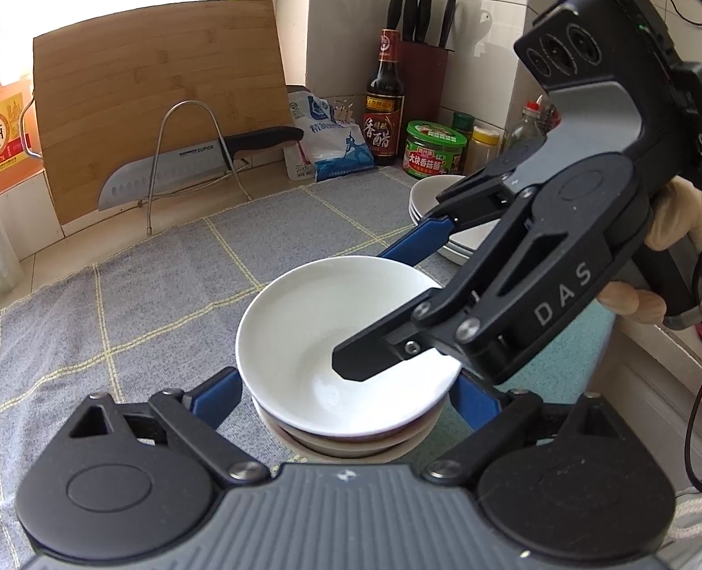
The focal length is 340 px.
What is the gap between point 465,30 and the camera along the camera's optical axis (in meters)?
0.47

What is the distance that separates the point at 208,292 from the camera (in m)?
0.29

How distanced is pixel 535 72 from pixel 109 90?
41.8cm

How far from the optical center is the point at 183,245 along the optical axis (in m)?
0.34

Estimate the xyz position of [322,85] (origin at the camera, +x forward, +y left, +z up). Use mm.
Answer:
(519, 49, 352)

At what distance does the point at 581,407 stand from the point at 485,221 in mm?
115

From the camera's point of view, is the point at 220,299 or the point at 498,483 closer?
the point at 498,483

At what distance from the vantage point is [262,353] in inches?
6.46

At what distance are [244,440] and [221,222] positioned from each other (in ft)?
0.90

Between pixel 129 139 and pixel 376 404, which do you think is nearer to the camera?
pixel 376 404

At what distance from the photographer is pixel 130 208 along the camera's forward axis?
16.09 inches

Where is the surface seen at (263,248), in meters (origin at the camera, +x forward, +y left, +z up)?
(0.351, 0.093, 0.039)

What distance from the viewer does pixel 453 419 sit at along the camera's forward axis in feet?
0.72

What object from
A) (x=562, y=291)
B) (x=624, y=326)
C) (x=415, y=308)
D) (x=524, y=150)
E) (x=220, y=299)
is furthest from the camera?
(x=624, y=326)

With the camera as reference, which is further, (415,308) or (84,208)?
(84,208)

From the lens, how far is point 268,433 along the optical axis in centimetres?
20.2

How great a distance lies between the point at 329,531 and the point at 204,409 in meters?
0.08

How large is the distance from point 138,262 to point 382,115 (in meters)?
0.42

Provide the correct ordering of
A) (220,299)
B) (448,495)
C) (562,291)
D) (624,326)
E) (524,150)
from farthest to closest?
(624,326) > (220,299) > (524,150) > (562,291) > (448,495)

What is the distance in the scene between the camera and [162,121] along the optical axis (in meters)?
0.33

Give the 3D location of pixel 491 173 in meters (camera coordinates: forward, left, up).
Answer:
(0.165, -0.076, 0.061)

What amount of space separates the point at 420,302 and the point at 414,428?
63 mm

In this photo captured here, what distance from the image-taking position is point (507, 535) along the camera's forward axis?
0.04 metres
